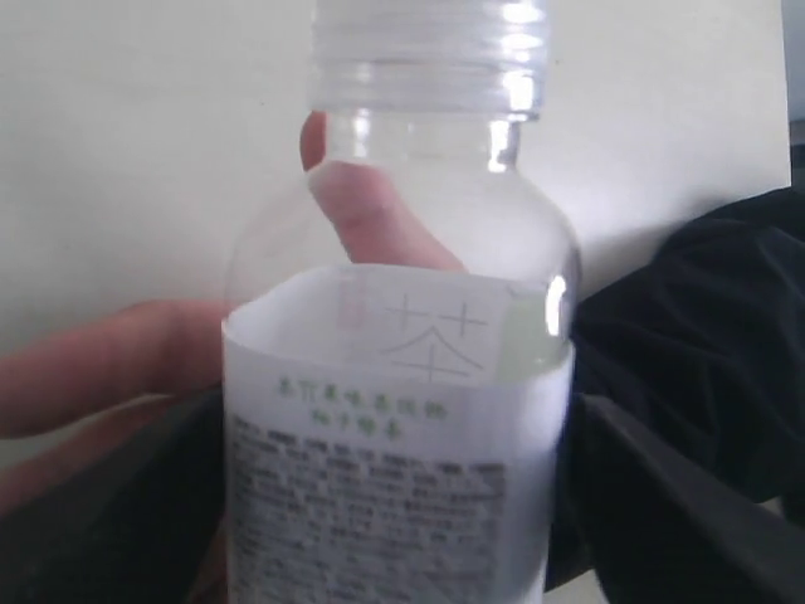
1. Which direction along each gripper axis, and how far, to get the fingertips on the bottle at (x=403, y=415) (inches)? A rough figure will do.
0 to the left, then 1 up, then 1 back
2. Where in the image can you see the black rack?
not found
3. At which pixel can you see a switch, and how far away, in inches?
no switch visible
